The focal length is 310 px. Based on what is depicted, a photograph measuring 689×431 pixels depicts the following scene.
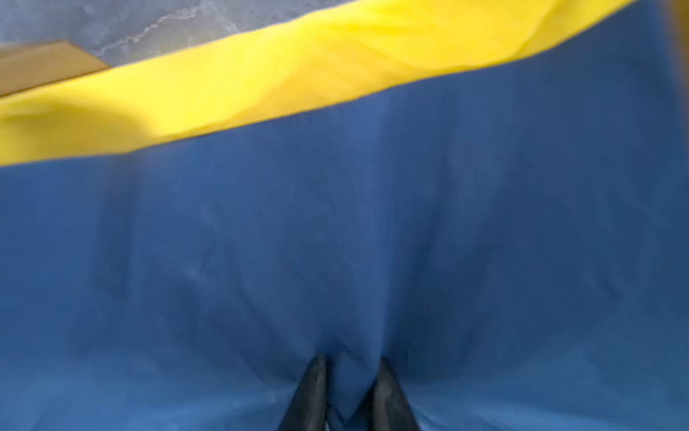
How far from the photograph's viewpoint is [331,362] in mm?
94

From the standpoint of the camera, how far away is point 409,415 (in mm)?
67

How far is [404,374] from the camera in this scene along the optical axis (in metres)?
0.096

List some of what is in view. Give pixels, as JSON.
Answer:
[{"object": "yellow sheet", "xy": [332, 54]}, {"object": "blue sheet", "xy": [379, 244]}]

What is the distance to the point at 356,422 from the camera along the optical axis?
0.277ft

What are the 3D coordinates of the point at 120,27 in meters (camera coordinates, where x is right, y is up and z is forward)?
(-0.083, 0.065, 0.112)

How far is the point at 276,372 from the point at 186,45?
0.366ft

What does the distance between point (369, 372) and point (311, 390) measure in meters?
0.018

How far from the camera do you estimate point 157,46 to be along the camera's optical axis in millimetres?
112

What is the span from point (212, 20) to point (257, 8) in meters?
0.017

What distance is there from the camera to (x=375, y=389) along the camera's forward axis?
80mm

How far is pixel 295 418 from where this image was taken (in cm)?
7.3

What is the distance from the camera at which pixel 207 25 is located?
0.364 ft

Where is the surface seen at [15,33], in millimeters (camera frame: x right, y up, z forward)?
(-123, 64, 114)
